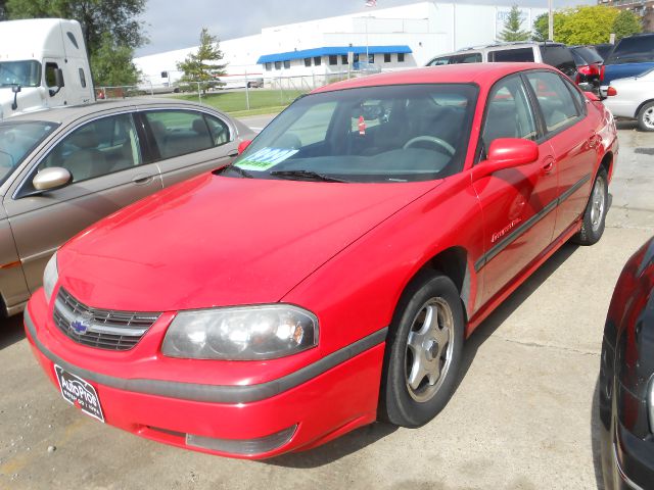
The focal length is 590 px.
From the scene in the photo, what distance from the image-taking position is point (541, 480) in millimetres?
2332

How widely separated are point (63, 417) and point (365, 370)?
1733mm

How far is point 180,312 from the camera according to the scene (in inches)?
83.0

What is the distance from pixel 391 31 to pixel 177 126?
7030 centimetres

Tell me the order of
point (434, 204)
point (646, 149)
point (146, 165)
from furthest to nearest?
point (646, 149)
point (146, 165)
point (434, 204)

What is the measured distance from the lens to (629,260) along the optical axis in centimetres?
222

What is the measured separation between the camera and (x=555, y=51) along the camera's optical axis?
12453mm

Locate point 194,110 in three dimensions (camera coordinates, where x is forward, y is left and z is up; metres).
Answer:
(5.54, 1.24, 1.26)

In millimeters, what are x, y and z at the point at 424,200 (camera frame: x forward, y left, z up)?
(2623, -434, 198)

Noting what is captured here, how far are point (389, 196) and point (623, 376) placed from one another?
128 centimetres

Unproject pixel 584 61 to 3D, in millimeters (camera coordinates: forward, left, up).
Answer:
(16500, -7183, 5127)

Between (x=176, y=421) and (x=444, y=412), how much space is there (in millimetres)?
1316

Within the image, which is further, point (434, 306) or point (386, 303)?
point (434, 306)

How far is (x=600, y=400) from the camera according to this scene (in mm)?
1913

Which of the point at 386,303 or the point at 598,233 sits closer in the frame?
the point at 386,303

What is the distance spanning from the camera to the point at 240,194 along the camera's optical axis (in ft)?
9.97

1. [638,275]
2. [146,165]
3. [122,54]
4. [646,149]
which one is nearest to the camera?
[638,275]

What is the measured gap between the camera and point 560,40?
5734 centimetres

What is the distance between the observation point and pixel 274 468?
2.54m

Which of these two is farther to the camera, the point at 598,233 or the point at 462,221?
the point at 598,233

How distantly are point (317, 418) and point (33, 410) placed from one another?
5.95 ft

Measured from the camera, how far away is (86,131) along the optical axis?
4.59 meters

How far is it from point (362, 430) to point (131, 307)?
3.97 feet
